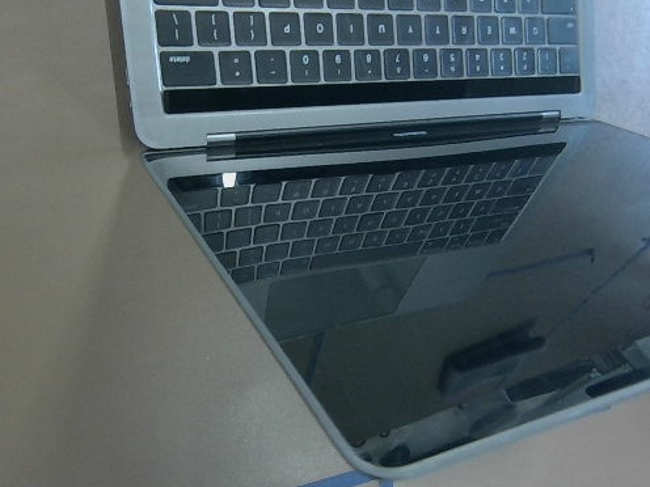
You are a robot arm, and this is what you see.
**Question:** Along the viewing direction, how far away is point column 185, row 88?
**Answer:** It's roughly 288 mm from the lens.

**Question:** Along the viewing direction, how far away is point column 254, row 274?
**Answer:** It's roughly 193 mm from the lens.

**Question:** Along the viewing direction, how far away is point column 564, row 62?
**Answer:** It's roughly 400 mm from the lens.

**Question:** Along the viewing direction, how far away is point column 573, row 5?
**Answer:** It's roughly 400 mm from the lens.

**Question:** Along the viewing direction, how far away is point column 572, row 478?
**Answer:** It's roughly 460 mm from the lens.

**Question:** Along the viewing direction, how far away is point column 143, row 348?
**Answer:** It's roughly 300 mm from the lens.

